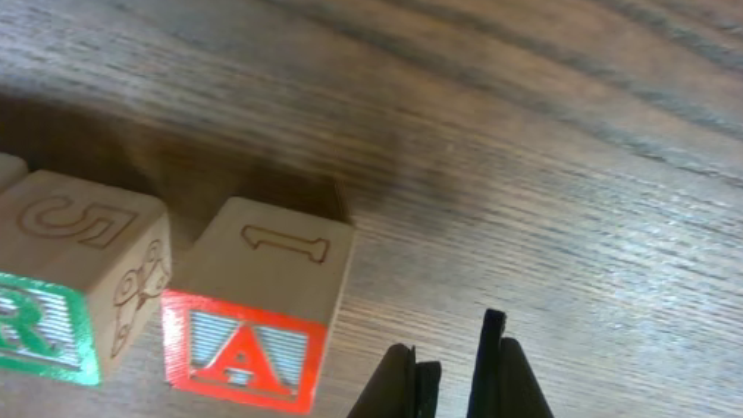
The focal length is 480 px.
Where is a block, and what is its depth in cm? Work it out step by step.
Location: (63, 244)
Edges: (37, 375), (78, 180)
Apparent size = √((78 − 37)² + (375 − 180)²) = 199 px
Actual size ≈ 4.1 cm
Depth = focal length × actual size ÷ apparent size = 480 × 4.1 ÷ 199 = 9.9 cm
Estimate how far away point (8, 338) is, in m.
0.093
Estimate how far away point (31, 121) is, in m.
0.100
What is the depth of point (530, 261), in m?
0.113
